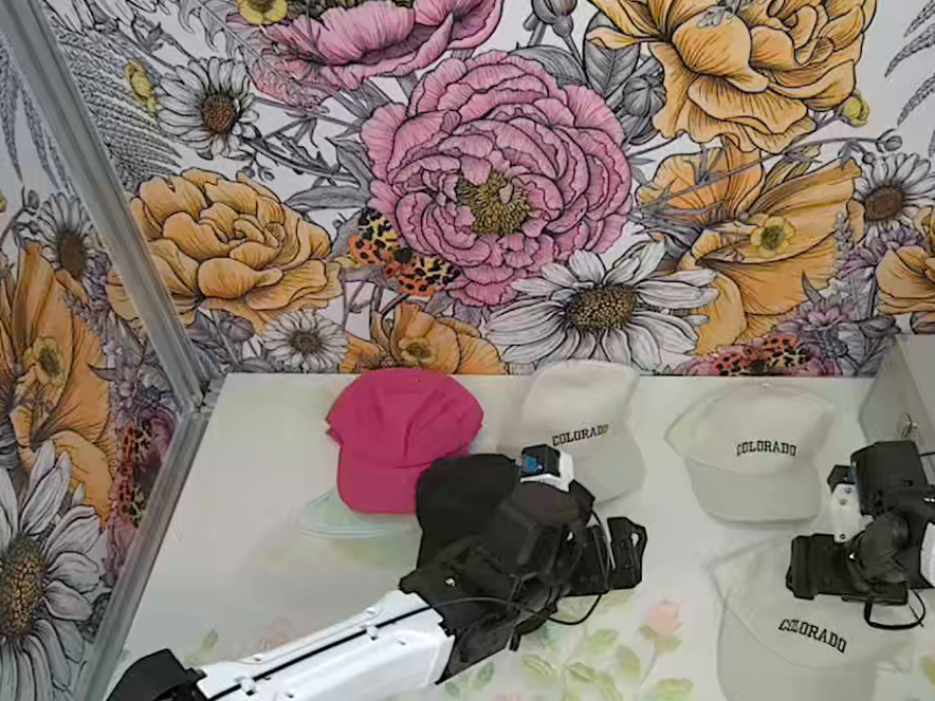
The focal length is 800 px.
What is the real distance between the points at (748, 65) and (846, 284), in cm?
36.6
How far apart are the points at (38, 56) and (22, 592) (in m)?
0.579
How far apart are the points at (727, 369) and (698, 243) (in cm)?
25.7
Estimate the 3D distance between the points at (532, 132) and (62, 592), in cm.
78.1
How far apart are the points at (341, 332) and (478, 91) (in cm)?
43.2
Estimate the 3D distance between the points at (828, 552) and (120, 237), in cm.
94.9
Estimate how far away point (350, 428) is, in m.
1.150
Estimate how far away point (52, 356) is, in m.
0.930
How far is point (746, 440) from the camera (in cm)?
110.0
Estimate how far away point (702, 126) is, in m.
0.963
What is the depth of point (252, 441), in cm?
117.3
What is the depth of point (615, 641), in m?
0.964
